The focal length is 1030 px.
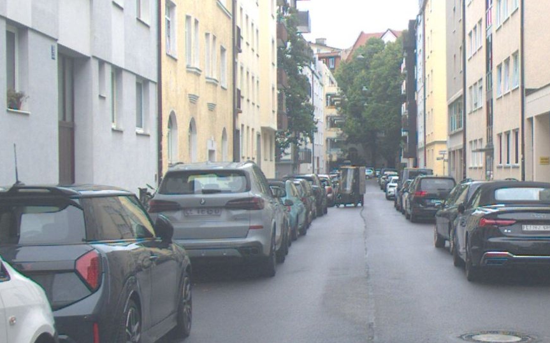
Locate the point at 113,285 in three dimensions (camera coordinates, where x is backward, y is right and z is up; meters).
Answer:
(-7.22, -1.10, -0.74)

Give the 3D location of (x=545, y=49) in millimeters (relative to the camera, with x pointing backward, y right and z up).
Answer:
(-35234, 9423, 4066)

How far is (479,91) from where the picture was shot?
50182 millimetres

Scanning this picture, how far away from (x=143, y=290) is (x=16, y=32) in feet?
38.0

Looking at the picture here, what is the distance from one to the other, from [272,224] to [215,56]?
2525 centimetres

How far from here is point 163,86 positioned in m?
30.0

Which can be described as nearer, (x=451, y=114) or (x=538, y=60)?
(x=538, y=60)

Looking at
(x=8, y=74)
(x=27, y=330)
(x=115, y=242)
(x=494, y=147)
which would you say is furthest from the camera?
(x=494, y=147)

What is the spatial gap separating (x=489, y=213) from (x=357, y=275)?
2.42m

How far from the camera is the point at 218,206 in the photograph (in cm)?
1551

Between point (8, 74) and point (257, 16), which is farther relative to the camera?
point (257, 16)

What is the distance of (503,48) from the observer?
40903 millimetres

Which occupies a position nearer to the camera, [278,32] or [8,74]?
[8,74]

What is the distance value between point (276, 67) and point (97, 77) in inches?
1662

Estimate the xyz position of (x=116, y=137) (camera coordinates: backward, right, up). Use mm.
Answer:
(-24278, -3636, 764)

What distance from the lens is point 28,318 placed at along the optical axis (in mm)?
5139

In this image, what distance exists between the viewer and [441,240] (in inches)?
899

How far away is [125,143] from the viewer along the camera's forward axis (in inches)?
1000

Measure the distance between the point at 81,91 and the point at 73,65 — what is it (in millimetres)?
545

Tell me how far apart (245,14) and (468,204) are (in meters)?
36.5

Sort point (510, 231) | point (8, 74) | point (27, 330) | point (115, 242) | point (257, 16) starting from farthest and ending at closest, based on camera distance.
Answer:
point (257, 16) → point (8, 74) → point (510, 231) → point (115, 242) → point (27, 330)

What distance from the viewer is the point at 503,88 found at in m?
41.0

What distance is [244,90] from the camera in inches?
2027
